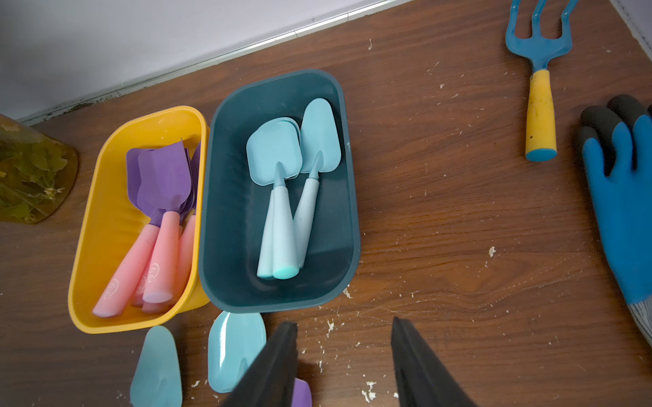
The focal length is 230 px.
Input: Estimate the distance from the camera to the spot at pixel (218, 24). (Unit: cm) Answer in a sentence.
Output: The camera depth at the spot at pixel (218, 24) is 39.3 centimeters.
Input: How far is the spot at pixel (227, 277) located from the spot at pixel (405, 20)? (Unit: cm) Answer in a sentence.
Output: The spot at pixel (227, 277) and the spot at pixel (405, 20) are 42.6 centimeters apart.
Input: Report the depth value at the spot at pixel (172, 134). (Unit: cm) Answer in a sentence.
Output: From where the picture was taken, the spot at pixel (172, 134) is about 32.8 centimeters away.
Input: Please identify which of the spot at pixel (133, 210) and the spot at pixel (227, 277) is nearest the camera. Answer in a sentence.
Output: Between the spot at pixel (133, 210) and the spot at pixel (227, 277), the one closer to the camera is the spot at pixel (227, 277).
